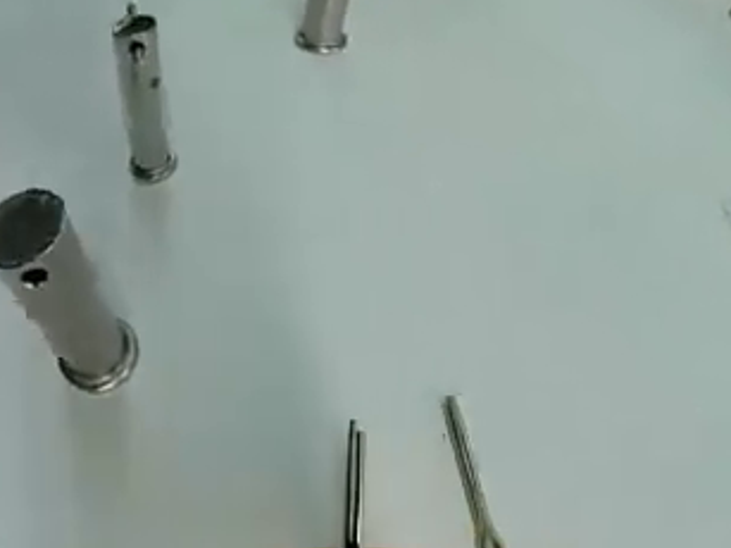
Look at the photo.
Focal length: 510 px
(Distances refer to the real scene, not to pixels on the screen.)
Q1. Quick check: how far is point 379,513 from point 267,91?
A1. Roughly 17.7 cm.

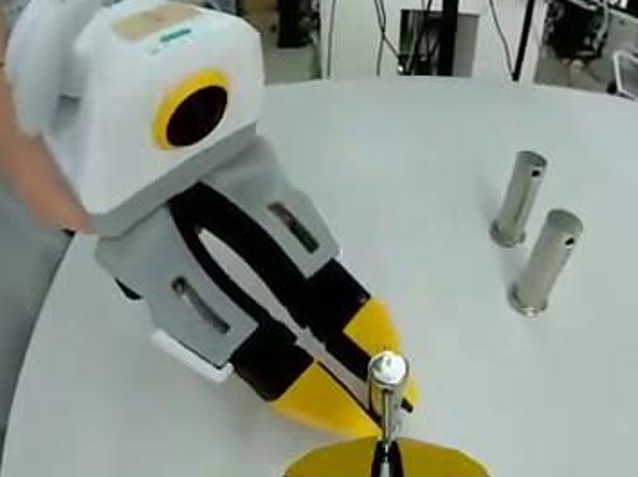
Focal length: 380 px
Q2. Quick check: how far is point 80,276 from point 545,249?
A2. Roughly 30.7 cm.

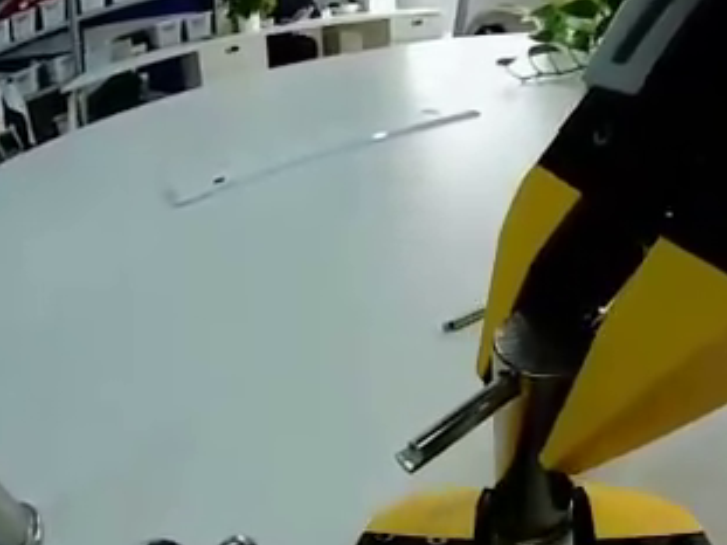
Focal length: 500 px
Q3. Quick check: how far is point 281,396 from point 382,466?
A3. Roughly 5.0 cm.

